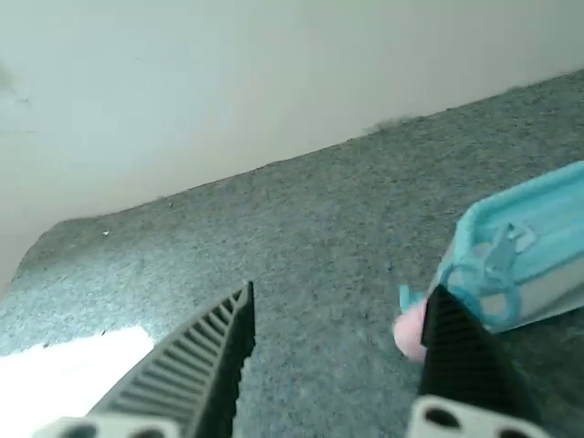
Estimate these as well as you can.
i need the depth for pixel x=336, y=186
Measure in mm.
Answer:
426mm
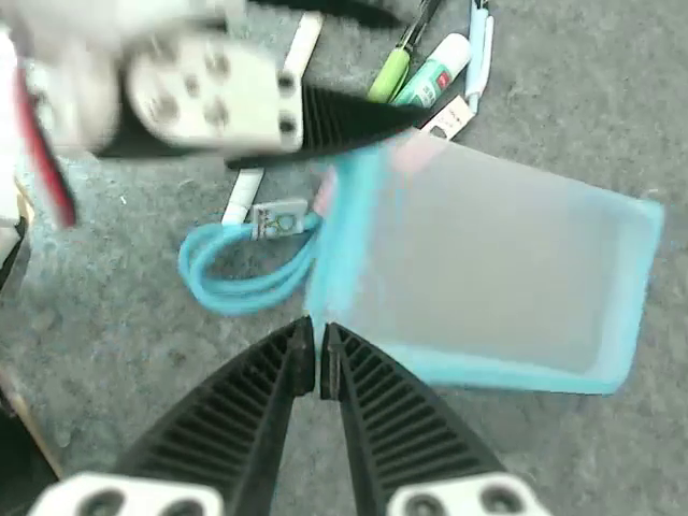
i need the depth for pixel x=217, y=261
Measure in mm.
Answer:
269mm
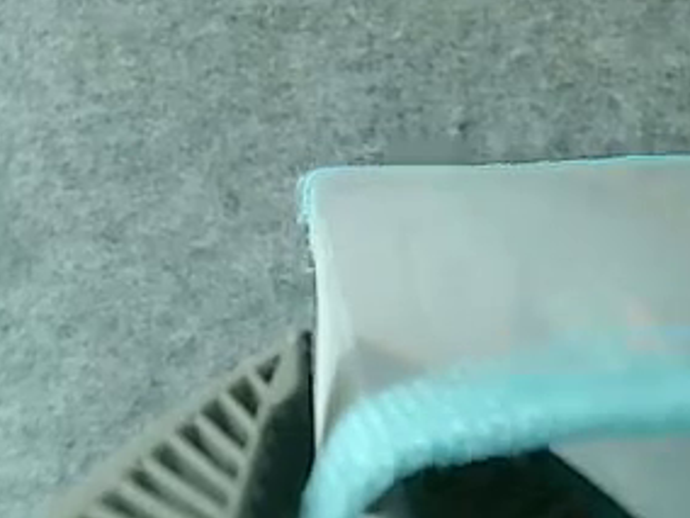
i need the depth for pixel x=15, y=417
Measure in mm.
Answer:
297mm
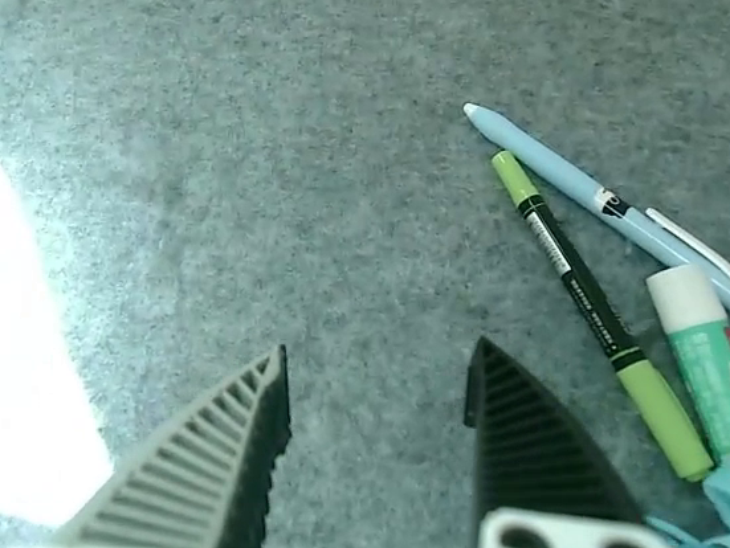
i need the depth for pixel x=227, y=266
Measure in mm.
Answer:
232mm
